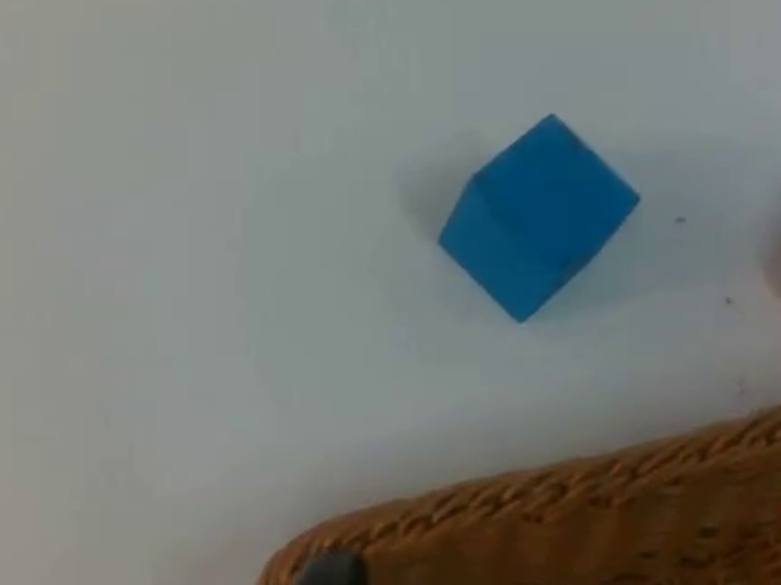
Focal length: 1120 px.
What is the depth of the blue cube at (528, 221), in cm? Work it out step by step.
Real span ≈ 6.7 cm
Edge pixels: (473, 277), (596, 154)
Span in the image = sqrt((596 - 473)^2 + (277 - 154)^2) = 174 px
Depth = focal length * real span / span in the image = 1120 * 6.7 / 174 = 43.1 cm
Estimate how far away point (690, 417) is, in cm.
44.8
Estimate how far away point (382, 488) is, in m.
0.409
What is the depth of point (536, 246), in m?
0.411
